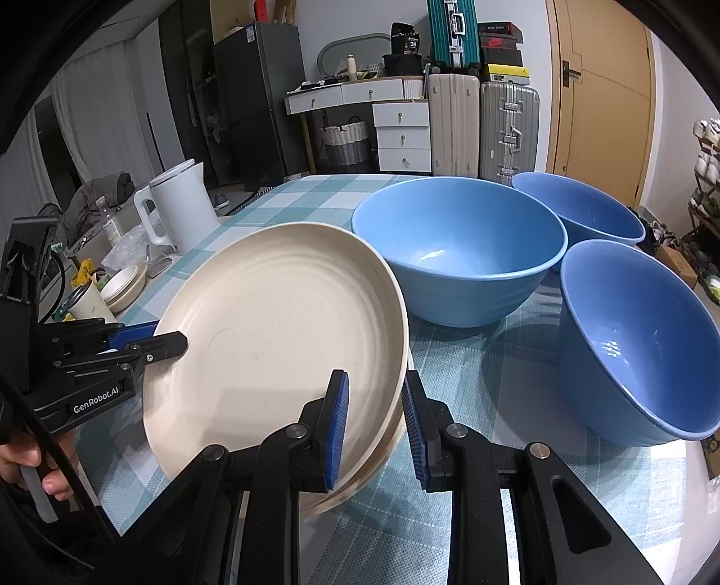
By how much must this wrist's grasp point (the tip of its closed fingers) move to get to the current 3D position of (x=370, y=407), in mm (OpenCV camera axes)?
(-2, 12, 4)

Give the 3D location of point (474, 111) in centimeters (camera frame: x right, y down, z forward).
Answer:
(64.6, -126.9, 133.4)

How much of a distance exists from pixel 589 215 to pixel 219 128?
2907 mm

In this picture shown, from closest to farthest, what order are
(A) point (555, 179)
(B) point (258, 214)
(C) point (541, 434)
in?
(C) point (541, 434)
(A) point (555, 179)
(B) point (258, 214)

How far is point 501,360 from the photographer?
0.216 meters

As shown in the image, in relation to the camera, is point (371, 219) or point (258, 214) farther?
point (258, 214)

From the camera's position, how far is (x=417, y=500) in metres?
0.146

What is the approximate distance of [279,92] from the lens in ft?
5.281

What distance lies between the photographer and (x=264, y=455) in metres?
0.063

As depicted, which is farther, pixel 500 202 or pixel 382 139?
pixel 382 139

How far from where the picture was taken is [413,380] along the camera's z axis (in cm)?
10.8

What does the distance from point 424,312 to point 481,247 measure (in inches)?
5.16

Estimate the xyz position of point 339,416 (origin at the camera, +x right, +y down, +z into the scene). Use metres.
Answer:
(-0.011, 0.035, 0.087)

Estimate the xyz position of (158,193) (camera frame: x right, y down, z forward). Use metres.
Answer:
(-0.562, -0.307, 0.510)

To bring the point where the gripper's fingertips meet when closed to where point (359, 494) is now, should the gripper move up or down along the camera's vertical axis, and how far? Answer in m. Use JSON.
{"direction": "down", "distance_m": 0.084}

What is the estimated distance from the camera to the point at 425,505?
143mm

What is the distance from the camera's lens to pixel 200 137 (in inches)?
80.71

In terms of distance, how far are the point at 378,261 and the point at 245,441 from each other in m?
0.133

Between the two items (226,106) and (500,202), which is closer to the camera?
(500,202)

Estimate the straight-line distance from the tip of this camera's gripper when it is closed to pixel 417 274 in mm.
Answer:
72

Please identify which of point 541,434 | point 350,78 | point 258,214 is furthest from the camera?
point 350,78

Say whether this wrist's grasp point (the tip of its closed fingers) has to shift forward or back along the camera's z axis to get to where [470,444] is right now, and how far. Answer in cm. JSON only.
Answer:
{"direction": "back", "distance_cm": 6.2}

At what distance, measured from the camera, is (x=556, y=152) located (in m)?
1.675

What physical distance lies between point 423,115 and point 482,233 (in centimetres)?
170.6

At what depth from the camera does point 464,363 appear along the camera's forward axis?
0.219 metres

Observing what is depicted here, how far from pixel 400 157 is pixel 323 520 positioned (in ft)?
6.749

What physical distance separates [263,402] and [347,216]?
1.198 ft
